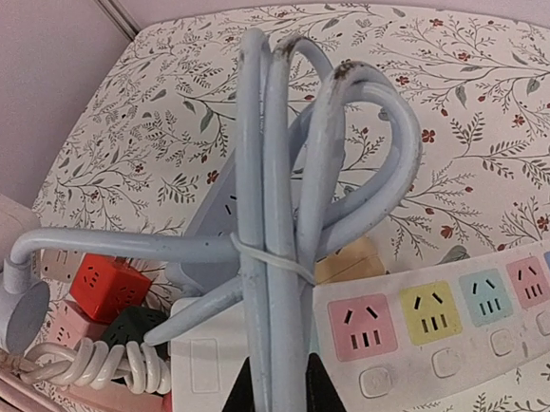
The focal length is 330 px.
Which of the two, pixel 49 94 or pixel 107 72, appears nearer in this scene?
pixel 49 94

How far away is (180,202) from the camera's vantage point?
0.365 meters

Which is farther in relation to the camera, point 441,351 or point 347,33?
point 347,33

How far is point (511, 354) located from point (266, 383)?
0.502 feet

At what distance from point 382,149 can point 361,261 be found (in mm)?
138

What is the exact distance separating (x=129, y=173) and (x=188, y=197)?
0.124 meters

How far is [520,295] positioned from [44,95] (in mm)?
760

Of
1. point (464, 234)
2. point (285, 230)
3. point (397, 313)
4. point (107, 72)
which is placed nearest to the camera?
point (285, 230)

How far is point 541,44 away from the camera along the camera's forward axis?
0.922 feet

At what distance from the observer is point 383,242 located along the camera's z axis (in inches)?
10.63

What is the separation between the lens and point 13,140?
0.475 m

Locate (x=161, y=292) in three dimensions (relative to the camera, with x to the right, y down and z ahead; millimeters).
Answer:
(-121, 93, 326)

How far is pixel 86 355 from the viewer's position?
0.476 ft

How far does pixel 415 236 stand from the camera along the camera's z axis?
0.262m

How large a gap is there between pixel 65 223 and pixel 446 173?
51.9 centimetres

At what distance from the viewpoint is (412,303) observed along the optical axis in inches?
6.47

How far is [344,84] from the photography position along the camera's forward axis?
86 mm

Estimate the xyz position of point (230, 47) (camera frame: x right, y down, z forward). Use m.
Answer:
(-0.070, -0.244, 0.459)

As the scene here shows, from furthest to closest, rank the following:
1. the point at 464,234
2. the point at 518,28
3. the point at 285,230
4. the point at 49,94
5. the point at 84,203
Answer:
the point at 49,94
the point at 84,203
the point at 518,28
the point at 464,234
the point at 285,230

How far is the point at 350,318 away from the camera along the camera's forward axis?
163mm

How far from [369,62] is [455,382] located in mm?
347

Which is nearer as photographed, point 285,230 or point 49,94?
point 285,230

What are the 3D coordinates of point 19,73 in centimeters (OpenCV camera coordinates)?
(-48.9, -25.0, 44.9)
